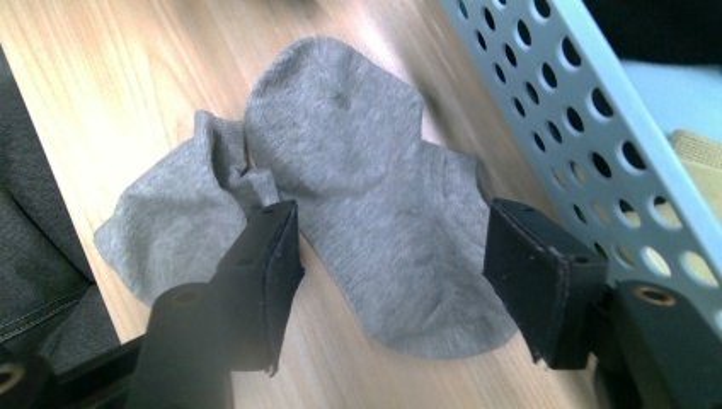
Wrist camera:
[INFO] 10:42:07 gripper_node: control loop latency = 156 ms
> What is the direct line distance between the basket wall located at (579, 111) and the point at (555, 213)? No need to be exact.
Approximately 7 centimetres.
> Depth of the grey socks located at (358, 196) from the viewer? No need to be exact.
Looks like 16 centimetres.
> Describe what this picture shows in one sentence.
Grey socks lie on a light wooden surface between black gripper fingers, next to a light blue basket with holes in its side.
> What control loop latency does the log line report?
156 ms
> Please compare the basket wall located at (579, 111) and the point at (179, 86) and say which is nearer to the camera.
The basket wall located at (579, 111) is the nearer one.
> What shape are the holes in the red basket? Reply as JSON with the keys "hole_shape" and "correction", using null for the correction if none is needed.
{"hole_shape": "round or oval", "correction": "The basket is light blue, not red."}
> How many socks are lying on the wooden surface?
Two socks
